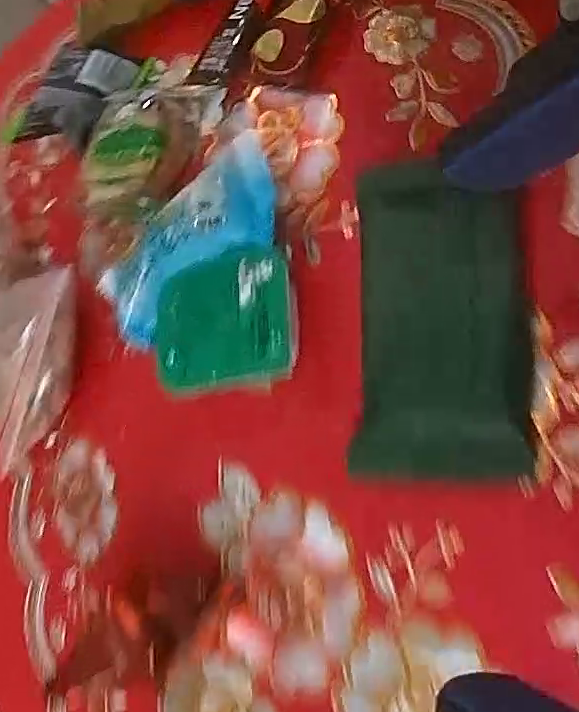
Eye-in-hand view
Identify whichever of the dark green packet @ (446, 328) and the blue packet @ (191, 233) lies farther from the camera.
The blue packet, I'd say.
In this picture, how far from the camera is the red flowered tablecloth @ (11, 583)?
The depth is 255 mm.
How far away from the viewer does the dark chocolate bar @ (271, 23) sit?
It's 222 mm away.
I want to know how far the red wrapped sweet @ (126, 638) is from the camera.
168 mm.
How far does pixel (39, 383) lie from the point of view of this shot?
It's 233 mm away.
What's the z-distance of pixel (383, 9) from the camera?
Pixel (383, 9) sits about 209 mm away.
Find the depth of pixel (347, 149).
It's roughly 205 mm from the lens.
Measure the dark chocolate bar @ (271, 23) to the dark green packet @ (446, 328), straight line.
Estimated: 147 mm.
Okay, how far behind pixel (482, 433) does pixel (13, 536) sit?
Roughly 105 mm farther from the camera.
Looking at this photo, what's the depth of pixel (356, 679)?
Looks like 164 mm.
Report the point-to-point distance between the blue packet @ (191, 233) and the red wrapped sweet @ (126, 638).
Roughly 131 mm in a straight line.
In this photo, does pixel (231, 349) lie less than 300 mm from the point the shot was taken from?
yes
